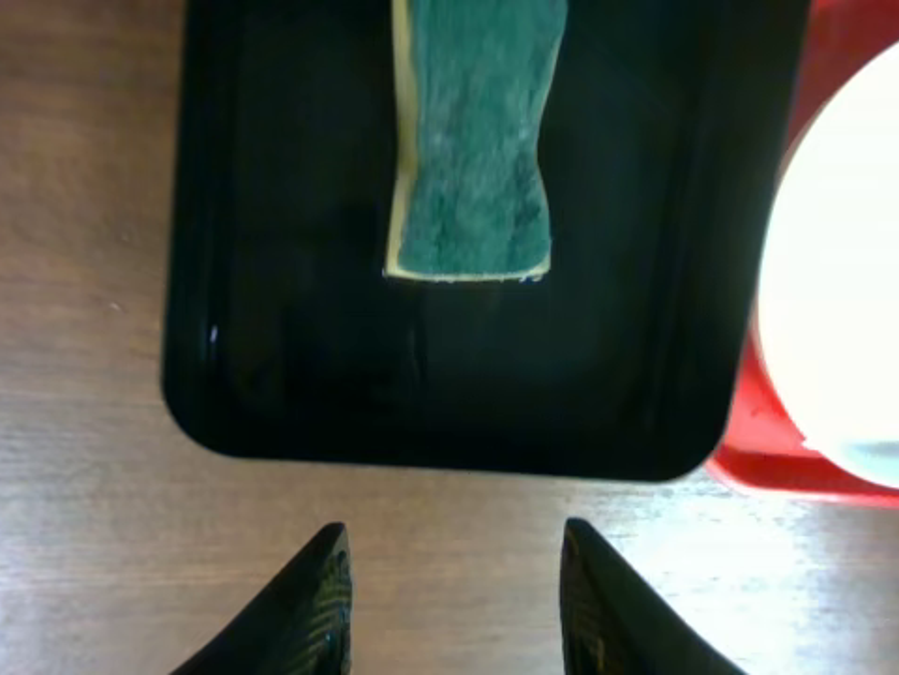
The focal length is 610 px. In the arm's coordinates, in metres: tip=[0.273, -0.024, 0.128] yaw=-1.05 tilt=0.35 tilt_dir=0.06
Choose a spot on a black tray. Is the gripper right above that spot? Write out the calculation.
Black tray: at (557, 375)
Spot straight below the gripper: (400, 374)
Gap right in the picture ≈ 0.061 m
Gap up in the picture ≈ -0.002 m
Picture right, in the arm's axes = (cos(yaw), sin(yaw)) = (cos(-1.05), sin(-1.05)) = (0.498, -0.867)
Picture up, in the arm's axes = (-sin(yaw), cos(yaw)) = (0.867, 0.498)
Move = gap right * picture right + gap up * picture up = 0.061 * (0.498, -0.867) + (-0.002) * (0.867, 0.498) = (0.029, -0.054) m
New position = tip + move = (0.273, -0.024) + (0.029, -0.054) = (0.302, -0.078) m
Length of the move = sqrt(0.029^2 + (-0.054)^2) = 0.061 m
Lined up (within 0.02 m)? 0.061 >= 0.02, so no
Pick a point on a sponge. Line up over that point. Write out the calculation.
Sponge: at (472, 45)
Spot straight below the gripper: (400, 374)
Gap right in the picture ≈ 0.020 m
Gap up in the picture ≈ 0.109 m
Picture right, in the arm's axes = (cos(yaw), sin(yaw)) = (cos(-1.05), sin(-1.05)) = (0.498, -0.867)
Picture up, in the arm's axes = (-sin(yaw), cos(yaw)) = (0.867, 0.498)
Move = gap right * picture right + gap up * picture up = 0.020 * (0.498, -0.867) + 0.109 * (0.867, 0.498) = (0.104, 0.037) m
New position = tip + move = (0.273, -0.024) + (0.104, 0.037) = (0.377, 0.013) m
Length of the move = sqrt(0.104^2 + 0.037^2) = 0.110 m
Lined up to begin with (within 0.02 m)? 0.110 >= 0.02, so no
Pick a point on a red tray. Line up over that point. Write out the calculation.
Red tray: at (761, 460)
Spot straight below the gripper: (400, 374)
Gap right in the picture ≈ 0.154 m
Gap up in the picture ≈ -0.041 m
Picture right, in the arm's axes = (cos(yaw), sin(yaw)) = (cos(-1.05), sin(-1.05)) = (0.498, -0.867)
Picture up, in the arm's axes = (-sin(yaw), cos(yaw)) = (0.867, 0.498)
Move = gap right * picture right + gap up * picture up = 0.154 * (0.498, -0.867) + (-0.041) * (0.867, 0.498) = (0.041, -0.154) m
New position = tip + move = (0.273, -0.024) + (0.041, -0.154) = (0.314, -0.178) m
Length of the move = sqrt(0.041^2 + (-0.154)^2) = 0.159 m
Lined up to begin with (within 0.02 m)? 0.159 >= 0.02, so no
